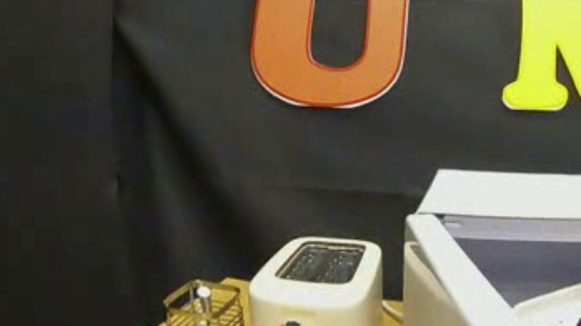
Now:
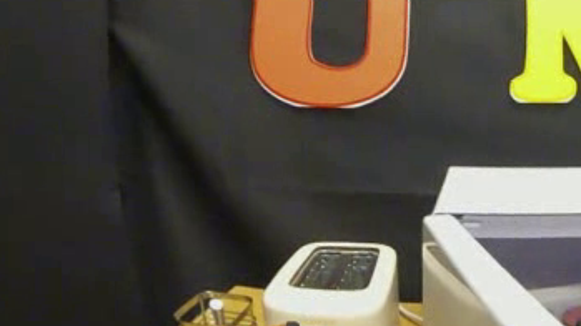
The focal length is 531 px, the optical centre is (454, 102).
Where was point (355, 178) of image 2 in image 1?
[348, 177]
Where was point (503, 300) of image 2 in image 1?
[474, 298]
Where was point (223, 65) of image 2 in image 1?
[225, 62]
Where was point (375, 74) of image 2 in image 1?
[371, 76]
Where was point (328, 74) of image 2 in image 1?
[326, 74]
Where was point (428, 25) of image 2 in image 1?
[425, 30]
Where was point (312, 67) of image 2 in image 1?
[310, 67]
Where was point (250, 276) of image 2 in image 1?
[240, 269]
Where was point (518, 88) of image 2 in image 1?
[510, 95]
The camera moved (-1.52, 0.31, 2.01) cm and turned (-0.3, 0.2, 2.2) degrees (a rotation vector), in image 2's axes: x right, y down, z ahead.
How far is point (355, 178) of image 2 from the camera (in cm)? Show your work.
Match in image 1: (348, 177)
Lens distortion: too large to triangulate
Estimated depth ≈ 83.5 cm
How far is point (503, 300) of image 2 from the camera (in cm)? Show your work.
Match in image 1: (474, 298)
Lens distortion: too large to triangulate
Estimated depth ≈ 29.0 cm
